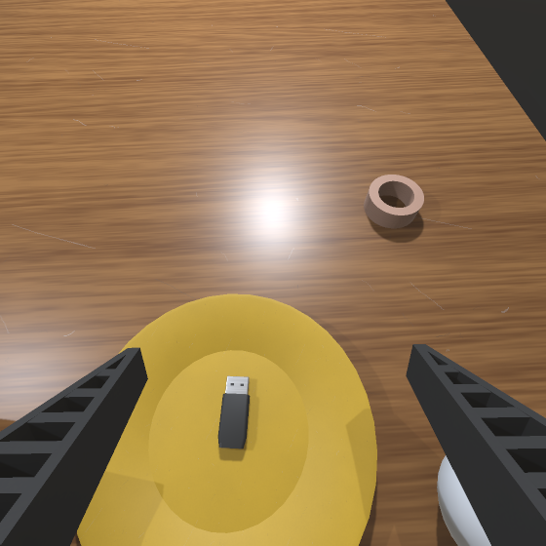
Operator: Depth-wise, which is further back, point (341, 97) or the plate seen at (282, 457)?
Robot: point (341, 97)
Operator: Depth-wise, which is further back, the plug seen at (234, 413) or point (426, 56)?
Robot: point (426, 56)
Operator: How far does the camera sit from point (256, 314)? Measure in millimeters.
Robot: approximately 223 mm
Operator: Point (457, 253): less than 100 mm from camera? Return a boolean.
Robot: false
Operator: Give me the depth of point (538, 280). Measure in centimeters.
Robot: approximately 24.7 cm
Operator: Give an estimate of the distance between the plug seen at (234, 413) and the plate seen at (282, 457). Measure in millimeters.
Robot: approximately 40 mm
